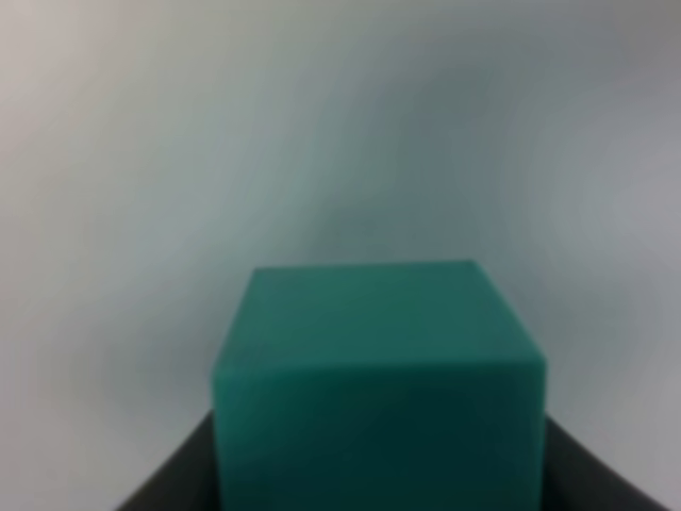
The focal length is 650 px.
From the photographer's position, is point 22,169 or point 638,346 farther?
point 638,346

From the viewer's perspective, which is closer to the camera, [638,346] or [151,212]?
[151,212]

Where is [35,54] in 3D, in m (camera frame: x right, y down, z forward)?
(-0.066, -0.044, 0.141)

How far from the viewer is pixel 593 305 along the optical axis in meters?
0.20

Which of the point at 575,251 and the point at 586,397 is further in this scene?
the point at 575,251

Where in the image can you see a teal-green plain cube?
(378, 384)

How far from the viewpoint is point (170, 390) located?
0.17m

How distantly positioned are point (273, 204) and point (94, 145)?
0.143 feet

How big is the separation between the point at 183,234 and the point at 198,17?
0.05 meters

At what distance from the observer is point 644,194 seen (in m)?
0.19

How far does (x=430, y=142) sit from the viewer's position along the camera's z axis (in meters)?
0.17

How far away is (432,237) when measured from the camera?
0.18 metres

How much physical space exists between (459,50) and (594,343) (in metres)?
0.10

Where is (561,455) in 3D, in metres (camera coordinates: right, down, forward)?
(0.035, 0.032, 0.105)

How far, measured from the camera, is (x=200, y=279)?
16.5 centimetres

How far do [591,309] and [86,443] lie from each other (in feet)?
0.49

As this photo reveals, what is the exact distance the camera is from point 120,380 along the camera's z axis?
0.17 metres

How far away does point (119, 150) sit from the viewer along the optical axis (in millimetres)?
151
